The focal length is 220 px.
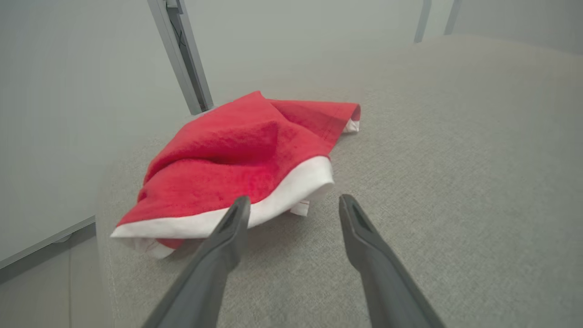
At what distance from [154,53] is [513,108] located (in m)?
0.646

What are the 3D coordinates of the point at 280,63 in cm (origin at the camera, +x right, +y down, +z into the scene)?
(-3.3, -36.8, 68.9)

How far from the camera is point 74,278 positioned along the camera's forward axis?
55.5 cm

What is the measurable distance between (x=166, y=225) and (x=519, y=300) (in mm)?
205

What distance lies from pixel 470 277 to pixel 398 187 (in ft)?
0.253

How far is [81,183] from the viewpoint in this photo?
21.16 inches

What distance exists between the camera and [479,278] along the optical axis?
0.438ft

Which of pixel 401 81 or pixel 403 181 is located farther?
pixel 401 81

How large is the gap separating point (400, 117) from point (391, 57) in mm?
225

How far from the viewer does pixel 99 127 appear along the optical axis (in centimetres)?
50.2

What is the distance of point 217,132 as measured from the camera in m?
0.146

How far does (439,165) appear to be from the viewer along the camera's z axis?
19.6 centimetres

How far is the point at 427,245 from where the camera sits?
5.90 inches

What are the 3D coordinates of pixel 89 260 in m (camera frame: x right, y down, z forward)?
(-0.548, 0.213, 0.589)

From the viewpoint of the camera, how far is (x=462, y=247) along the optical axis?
146 mm

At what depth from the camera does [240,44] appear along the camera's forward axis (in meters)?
0.591

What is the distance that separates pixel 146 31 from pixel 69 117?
0.810 feet

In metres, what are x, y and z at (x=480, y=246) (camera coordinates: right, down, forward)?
(0.126, 0.043, 0.146)

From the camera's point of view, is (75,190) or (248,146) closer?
(248,146)

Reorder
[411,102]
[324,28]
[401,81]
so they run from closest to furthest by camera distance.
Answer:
[411,102] → [401,81] → [324,28]

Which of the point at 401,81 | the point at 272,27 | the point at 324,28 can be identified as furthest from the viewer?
the point at 324,28

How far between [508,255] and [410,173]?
0.281 ft

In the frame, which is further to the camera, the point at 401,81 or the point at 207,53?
the point at 207,53
